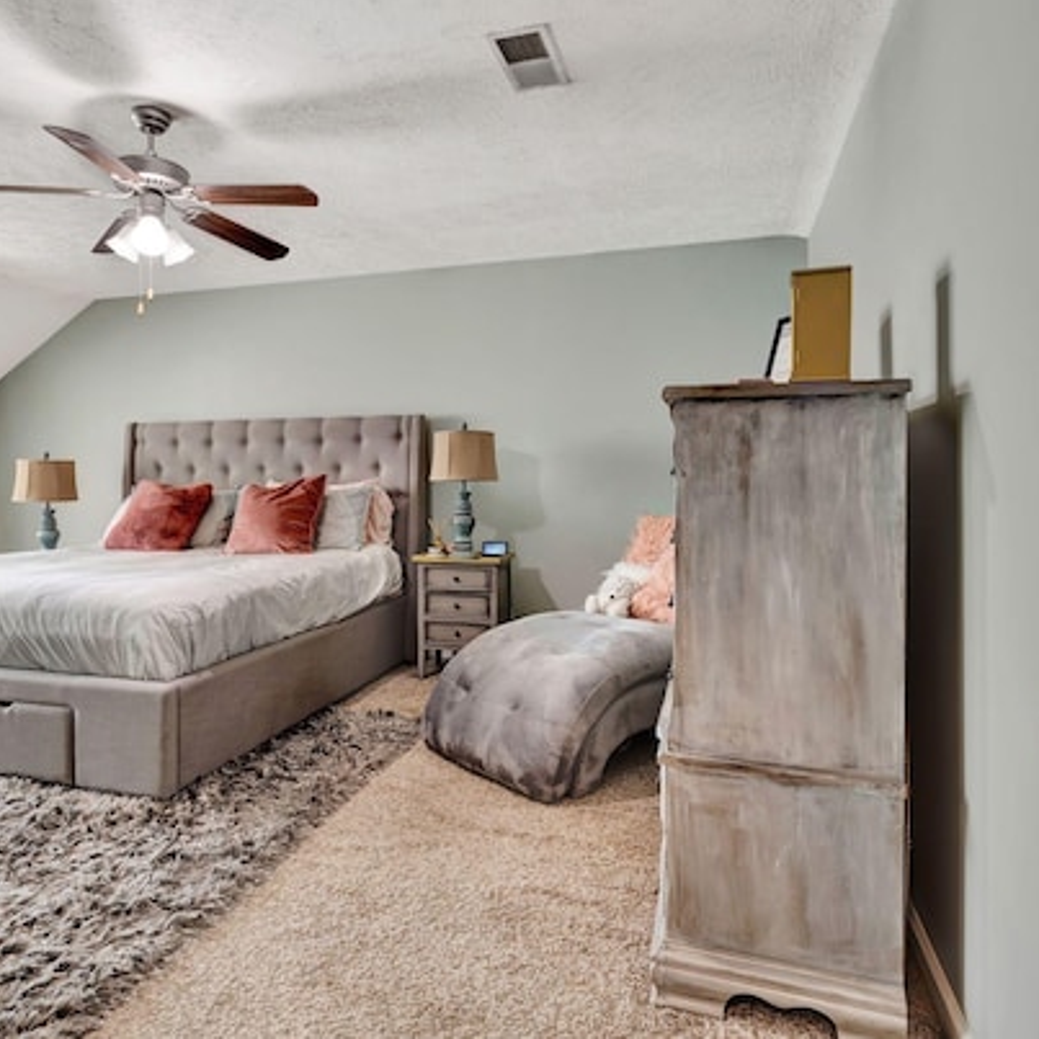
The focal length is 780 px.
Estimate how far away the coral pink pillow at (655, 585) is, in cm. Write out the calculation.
Opposite edges: (671, 543), (668, 623)
Real size ≈ 33.9 cm
Apparent size = √((671 - 668)² + (623 - 543)²) = 80 px
Depth = focal length × real size / apparent size = 780 × 33.9 / 80 = 330.5 cm
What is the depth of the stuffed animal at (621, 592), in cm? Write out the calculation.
Opposite edges: (631, 562), (603, 615)
Real size ≈ 27.1 cm
Apparent size = √((631 - 603)² + (615 - 562)²) = 60 px
Depth = focal length × real size / apparent size = 780 × 27.1 / 60 = 352.3 cm
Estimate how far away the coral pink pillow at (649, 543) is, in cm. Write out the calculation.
Opposite edges: (623, 559), (673, 516)
Real size ≈ 31.0 cm
Apparent size = √((673 - 623)² + (559 - 516)²) = 66 px
Depth = focal length × real size / apparent size = 780 × 31.0 / 66 = 366.4 cm
